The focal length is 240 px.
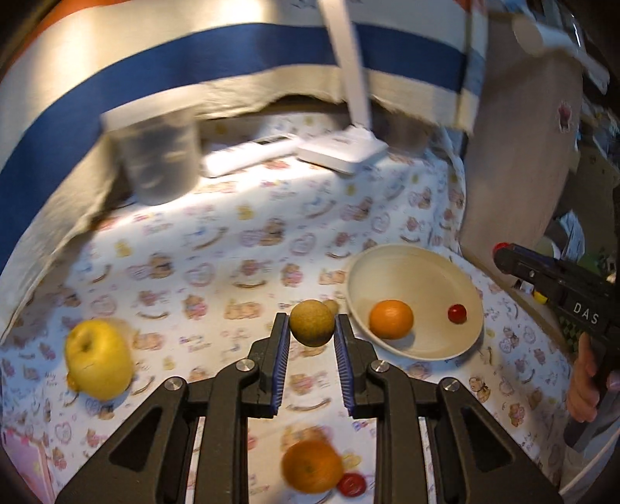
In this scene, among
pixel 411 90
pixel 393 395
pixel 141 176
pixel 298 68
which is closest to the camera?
pixel 393 395

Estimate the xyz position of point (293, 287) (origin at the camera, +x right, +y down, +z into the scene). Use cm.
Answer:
(-2.1, 3.7, 31.4)

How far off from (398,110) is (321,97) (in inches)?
4.28

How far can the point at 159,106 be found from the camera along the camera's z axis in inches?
5.32

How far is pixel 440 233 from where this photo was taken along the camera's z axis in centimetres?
43.6

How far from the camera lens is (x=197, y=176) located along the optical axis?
22.0 centimetres

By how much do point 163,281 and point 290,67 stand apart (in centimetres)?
32.1

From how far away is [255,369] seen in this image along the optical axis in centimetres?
7.6

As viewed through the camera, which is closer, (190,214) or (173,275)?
(190,214)

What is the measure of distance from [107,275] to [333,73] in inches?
14.03

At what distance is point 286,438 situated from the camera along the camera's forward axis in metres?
0.17

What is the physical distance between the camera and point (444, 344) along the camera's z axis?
241 mm

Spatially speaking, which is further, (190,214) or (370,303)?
(370,303)

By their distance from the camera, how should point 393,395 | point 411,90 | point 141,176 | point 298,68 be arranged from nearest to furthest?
point 393,395 → point 141,176 → point 411,90 → point 298,68

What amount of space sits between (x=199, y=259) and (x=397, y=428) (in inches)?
9.47

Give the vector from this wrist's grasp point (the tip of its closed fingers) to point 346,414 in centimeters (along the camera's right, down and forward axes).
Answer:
(3.6, 11.3, 6.1)

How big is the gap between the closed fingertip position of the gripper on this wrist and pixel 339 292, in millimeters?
187

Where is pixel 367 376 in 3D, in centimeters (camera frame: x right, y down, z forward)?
(2.1, 4.1, 7.5)

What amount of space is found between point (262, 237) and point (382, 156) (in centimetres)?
19.9

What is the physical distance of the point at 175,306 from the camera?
9.95 inches

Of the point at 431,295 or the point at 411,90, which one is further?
the point at 431,295

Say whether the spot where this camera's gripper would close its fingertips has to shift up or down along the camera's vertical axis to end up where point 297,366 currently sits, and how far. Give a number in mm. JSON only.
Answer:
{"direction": "down", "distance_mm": 77}

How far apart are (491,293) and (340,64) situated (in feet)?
1.36

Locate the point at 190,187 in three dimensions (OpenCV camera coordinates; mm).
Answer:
(-120, -73, 212)

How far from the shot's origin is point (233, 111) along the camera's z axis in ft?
0.71

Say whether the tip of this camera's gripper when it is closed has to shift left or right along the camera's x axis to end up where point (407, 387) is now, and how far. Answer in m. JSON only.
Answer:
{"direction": "right", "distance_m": 0.032}

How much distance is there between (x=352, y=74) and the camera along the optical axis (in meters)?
0.21
